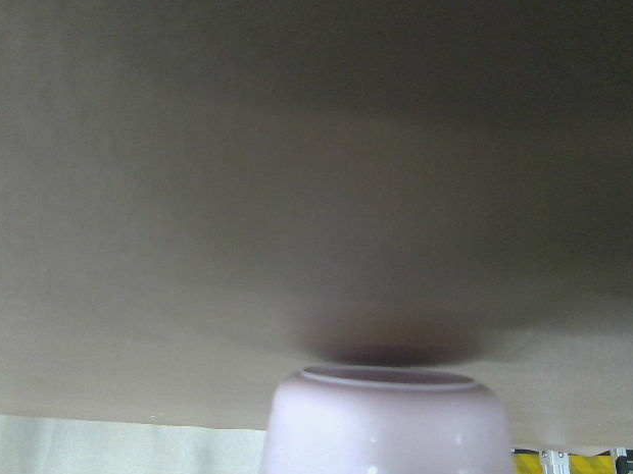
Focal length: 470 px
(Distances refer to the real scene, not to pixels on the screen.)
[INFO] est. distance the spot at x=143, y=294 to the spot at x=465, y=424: 6.7 cm.
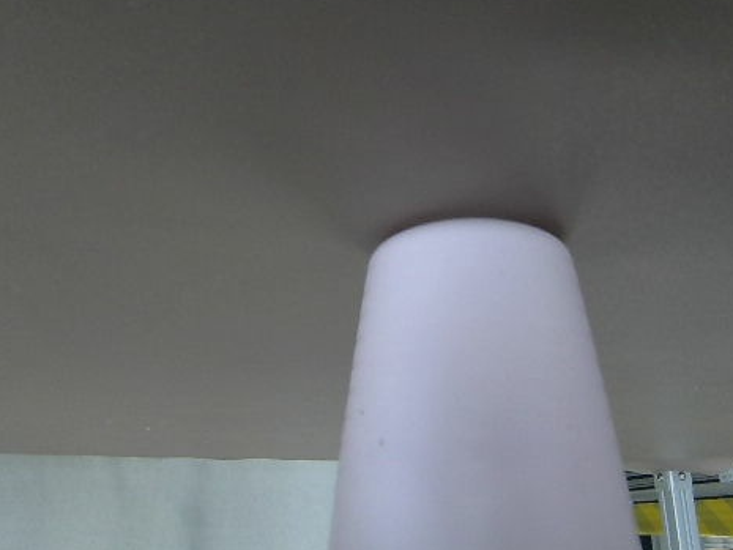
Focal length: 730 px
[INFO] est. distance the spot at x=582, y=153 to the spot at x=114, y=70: 9.8 cm.
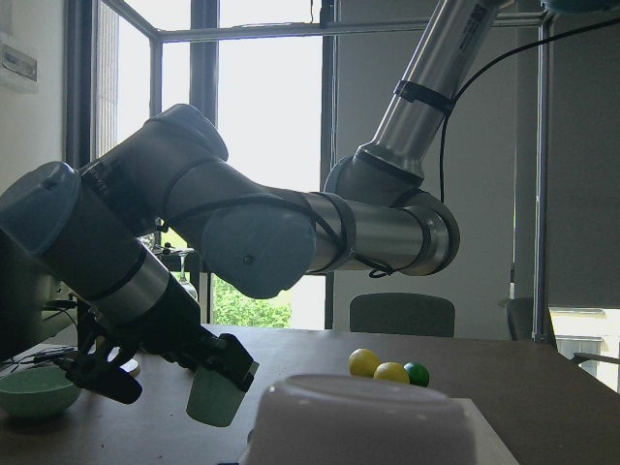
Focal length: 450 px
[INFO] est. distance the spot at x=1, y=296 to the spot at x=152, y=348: 64.9 cm.
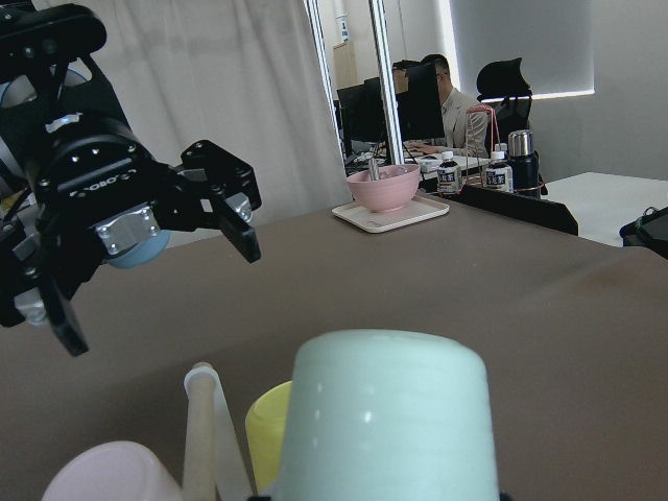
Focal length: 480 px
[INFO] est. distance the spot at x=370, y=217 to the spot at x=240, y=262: 35.1 cm.
